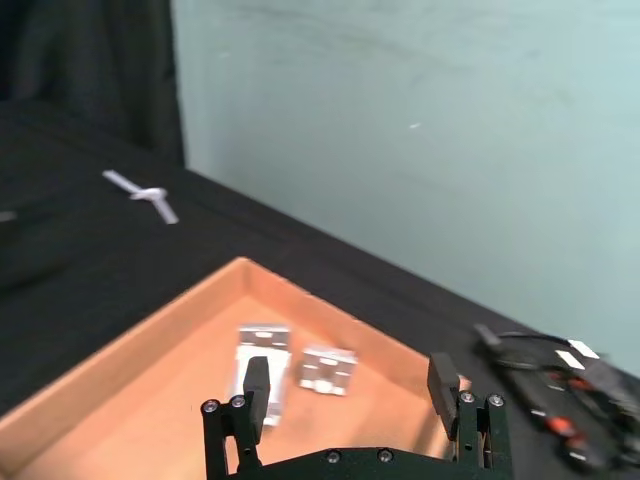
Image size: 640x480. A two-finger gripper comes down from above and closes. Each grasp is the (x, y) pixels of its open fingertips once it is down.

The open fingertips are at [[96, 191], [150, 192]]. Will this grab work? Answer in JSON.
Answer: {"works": false, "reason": "slips"}

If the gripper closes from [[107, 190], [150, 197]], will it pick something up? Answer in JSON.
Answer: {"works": false, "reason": "finger_hits_object"}

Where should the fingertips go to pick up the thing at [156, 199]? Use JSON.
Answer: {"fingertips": [[110, 202], [146, 185]]}

